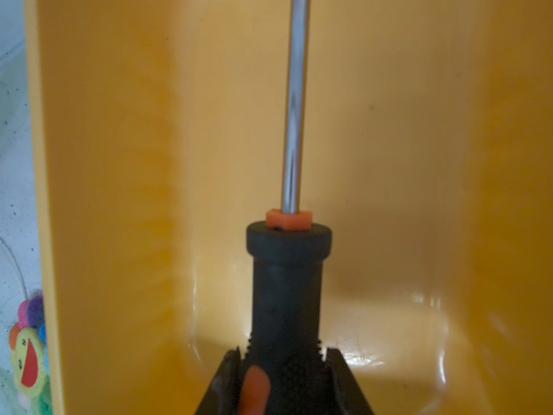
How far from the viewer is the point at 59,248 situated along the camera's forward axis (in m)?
0.096

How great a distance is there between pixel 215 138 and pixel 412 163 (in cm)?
9.7

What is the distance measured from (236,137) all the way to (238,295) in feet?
0.262

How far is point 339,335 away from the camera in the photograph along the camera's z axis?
13.8 centimetres

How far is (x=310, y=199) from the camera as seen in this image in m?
0.133

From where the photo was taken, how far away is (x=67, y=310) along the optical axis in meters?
0.100

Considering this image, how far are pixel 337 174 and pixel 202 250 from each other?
8.3 cm

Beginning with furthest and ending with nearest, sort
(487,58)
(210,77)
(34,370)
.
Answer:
(34,370) > (210,77) > (487,58)

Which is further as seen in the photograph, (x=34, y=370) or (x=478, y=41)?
(x=34, y=370)

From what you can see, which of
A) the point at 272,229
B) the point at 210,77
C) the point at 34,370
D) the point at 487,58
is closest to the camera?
the point at 272,229

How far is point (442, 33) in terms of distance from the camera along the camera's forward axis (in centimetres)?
10.9

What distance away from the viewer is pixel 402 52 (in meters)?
0.114

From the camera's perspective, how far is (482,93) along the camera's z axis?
106 mm

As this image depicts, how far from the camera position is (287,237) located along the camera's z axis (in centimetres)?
7.3

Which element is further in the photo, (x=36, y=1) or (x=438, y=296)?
(x=438, y=296)

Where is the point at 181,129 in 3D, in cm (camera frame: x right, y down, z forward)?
(-5.0, -3.8, 14.2)

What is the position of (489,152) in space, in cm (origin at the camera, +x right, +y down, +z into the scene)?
(8.7, -2.1, 10.5)

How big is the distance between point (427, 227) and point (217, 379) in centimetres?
10.4

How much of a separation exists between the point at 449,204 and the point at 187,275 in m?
0.137

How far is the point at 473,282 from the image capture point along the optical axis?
0.113 meters

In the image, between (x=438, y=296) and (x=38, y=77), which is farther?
(x=438, y=296)

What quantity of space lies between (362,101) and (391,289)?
0.085 m

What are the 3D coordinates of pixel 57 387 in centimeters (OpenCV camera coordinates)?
(-8.1, 6.3, 10.1)
